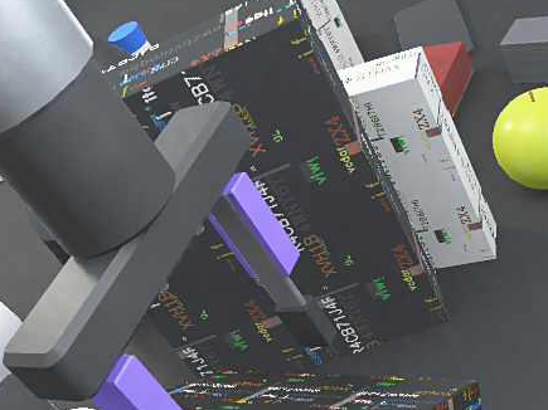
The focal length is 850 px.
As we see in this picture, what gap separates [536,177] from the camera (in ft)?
2.231

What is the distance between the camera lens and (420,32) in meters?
0.988

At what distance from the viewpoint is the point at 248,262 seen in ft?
1.417

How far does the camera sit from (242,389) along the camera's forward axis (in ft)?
1.519

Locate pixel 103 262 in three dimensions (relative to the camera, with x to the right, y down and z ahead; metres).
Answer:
(-0.067, 0.023, 0.336)

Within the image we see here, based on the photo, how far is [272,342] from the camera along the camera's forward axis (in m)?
0.665

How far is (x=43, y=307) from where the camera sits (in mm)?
333

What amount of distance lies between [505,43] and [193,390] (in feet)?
1.645

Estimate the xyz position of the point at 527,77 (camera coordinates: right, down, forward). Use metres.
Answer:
(0.243, -0.123, 0.830)

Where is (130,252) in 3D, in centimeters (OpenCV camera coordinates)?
(-5.7, 1.9, 33.7)

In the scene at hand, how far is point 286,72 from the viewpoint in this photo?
1.718ft

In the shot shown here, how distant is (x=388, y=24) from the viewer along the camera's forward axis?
41.50 inches

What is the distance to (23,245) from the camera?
41.60 inches
